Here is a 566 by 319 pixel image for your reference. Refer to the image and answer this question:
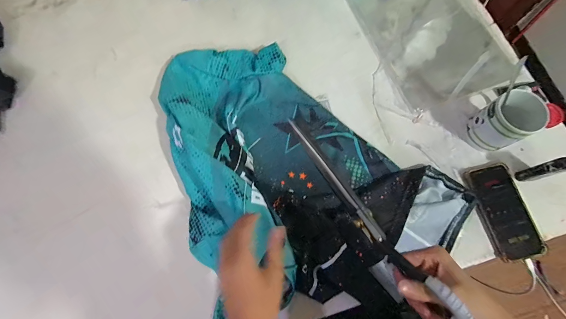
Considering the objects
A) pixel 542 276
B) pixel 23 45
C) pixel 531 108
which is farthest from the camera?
pixel 542 276

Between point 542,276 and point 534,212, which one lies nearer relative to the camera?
point 534,212

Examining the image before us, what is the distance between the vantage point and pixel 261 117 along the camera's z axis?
55.4 centimetres

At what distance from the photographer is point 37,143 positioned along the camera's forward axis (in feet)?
1.818

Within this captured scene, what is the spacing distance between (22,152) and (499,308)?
0.817 metres

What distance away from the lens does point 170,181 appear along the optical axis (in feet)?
1.728

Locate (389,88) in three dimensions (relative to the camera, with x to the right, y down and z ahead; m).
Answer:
(0.223, -0.148, 0.568)

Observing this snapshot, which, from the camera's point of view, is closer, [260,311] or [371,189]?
[260,311]

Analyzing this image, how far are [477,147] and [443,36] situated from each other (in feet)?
1.043

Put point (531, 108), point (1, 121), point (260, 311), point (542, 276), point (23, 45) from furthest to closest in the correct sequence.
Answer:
point (542, 276) → point (23, 45) → point (1, 121) → point (531, 108) → point (260, 311)

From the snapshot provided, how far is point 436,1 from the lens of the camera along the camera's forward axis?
685mm

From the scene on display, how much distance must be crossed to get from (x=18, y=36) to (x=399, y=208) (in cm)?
87.6

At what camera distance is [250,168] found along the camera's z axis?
0.499 meters

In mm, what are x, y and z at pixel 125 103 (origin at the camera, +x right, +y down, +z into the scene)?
(-347, -123, 597)

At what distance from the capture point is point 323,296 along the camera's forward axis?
1.439ft

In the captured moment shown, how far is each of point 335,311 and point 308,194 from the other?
0.192 metres

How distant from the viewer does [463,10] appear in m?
0.620

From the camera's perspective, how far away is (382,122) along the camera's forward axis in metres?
0.549

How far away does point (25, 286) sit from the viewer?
1.548 feet

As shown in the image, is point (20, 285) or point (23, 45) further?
point (23, 45)

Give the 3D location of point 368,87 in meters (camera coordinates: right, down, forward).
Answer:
(0.180, -0.151, 0.573)

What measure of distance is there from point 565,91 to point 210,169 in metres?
2.217

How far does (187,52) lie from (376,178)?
1.520ft
